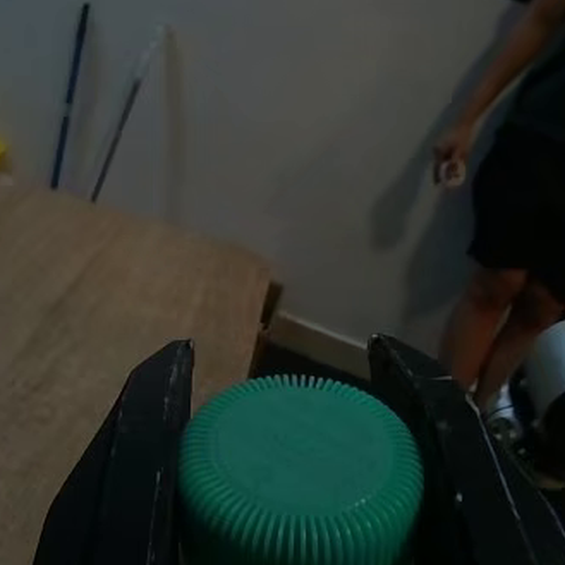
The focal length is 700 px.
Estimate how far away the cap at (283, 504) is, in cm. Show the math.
Real span ≈ 2.5 cm
Edge pixels: (181, 498), (417, 514)
Span in the image = sqrt((417 - 181)^2 + (514 - 498)^2) = 237 px
Depth = focal length * real span / span in the image = 700 * 2.5 / 237 = 7.4 cm
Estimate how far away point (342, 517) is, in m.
0.069
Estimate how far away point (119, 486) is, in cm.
7.3
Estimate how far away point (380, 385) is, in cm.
9.4
